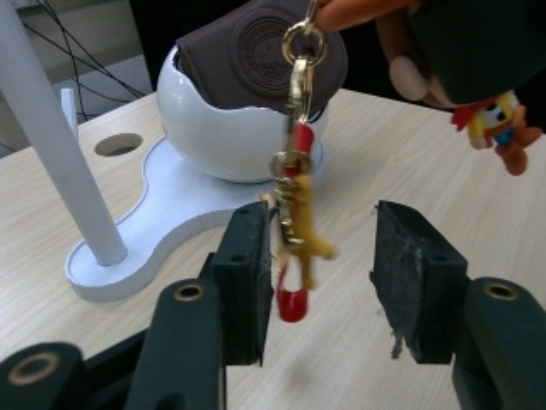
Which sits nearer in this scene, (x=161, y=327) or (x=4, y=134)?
(x=161, y=327)

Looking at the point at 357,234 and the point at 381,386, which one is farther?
the point at 357,234

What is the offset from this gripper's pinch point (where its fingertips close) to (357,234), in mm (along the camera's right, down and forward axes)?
(46, 15, 159)

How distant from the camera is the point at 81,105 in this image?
2050 mm

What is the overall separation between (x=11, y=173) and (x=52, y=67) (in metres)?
1.33

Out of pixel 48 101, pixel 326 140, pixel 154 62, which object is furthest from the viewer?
pixel 154 62

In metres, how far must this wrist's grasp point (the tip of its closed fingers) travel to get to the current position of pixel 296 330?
0.12

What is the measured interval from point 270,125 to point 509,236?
189 mm

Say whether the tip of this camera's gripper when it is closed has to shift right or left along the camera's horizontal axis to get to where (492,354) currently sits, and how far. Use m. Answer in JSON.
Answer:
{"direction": "right", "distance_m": 0.018}

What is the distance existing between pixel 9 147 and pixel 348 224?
2.04 meters

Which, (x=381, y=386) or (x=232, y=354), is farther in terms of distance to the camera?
(x=381, y=386)

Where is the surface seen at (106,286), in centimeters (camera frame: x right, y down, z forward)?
(-10.2, 5.0, 23.4)

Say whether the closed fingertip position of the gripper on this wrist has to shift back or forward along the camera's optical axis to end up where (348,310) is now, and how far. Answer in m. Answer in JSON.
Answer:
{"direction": "forward", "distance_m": 0.110}

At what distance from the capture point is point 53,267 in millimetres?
268

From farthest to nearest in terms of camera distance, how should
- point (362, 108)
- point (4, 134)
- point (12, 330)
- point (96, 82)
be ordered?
1. point (96, 82)
2. point (4, 134)
3. point (362, 108)
4. point (12, 330)

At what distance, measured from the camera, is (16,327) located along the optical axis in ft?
0.76

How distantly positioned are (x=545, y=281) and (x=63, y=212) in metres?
0.36

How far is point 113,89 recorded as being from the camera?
6.837ft

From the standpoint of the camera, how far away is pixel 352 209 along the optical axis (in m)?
0.29

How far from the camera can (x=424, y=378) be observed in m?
0.19

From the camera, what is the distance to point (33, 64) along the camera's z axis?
0.17 meters

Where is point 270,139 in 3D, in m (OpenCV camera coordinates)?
(-0.001, -0.044, 0.251)

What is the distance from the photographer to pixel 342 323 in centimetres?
21.5

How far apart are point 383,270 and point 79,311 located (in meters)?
0.21

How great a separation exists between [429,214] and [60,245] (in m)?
0.28

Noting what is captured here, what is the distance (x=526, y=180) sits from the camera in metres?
0.31

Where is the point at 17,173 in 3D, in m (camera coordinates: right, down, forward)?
(-0.246, -0.031, 0.372)
